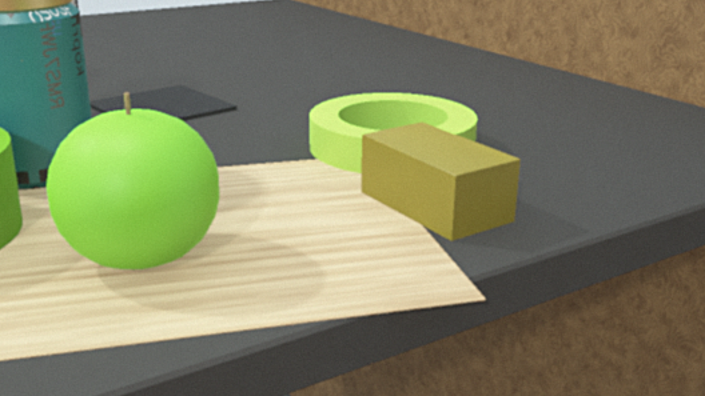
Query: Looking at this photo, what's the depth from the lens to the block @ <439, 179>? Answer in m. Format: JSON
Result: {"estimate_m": 0.412}
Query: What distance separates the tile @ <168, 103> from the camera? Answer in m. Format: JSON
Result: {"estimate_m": 0.644}
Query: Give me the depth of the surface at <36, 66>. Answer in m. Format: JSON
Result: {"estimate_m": 0.445}
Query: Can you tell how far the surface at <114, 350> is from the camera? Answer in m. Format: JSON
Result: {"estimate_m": 0.317}
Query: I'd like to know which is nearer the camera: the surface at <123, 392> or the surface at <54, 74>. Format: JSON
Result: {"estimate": "surface at <123, 392>"}
